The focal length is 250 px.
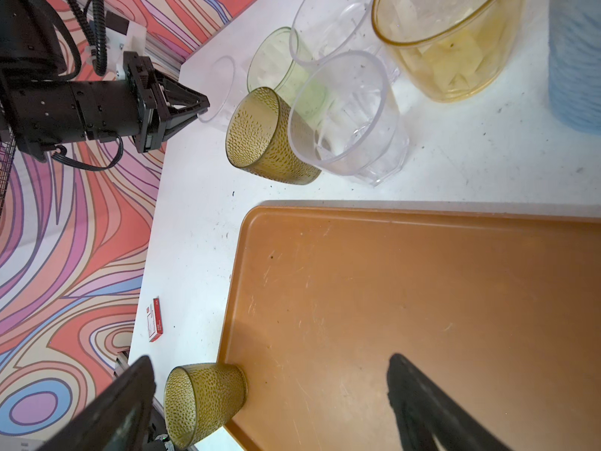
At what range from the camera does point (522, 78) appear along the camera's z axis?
0.213 m

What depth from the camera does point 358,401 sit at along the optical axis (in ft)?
0.766

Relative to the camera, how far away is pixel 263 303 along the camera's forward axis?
12.45 inches

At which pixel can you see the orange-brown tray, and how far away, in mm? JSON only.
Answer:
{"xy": [428, 292], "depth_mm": 218}

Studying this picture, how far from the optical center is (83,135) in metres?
0.241

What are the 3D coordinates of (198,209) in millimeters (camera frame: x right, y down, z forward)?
(-196, -28, 455)

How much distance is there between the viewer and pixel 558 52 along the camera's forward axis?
145mm

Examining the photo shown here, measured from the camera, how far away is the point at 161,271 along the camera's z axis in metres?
0.503

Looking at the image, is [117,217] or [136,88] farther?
[117,217]

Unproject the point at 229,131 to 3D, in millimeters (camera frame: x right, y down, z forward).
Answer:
(-79, -95, 265)

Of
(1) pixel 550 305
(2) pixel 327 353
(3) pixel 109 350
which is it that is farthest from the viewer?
(3) pixel 109 350

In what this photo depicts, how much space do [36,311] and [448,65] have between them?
740mm

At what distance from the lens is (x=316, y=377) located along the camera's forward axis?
0.260m

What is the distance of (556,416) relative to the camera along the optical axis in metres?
0.172

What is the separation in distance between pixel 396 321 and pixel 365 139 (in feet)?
0.474

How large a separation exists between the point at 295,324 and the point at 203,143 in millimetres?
379

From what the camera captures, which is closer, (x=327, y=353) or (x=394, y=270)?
(x=394, y=270)

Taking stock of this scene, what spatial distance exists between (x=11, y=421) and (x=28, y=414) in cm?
2.6
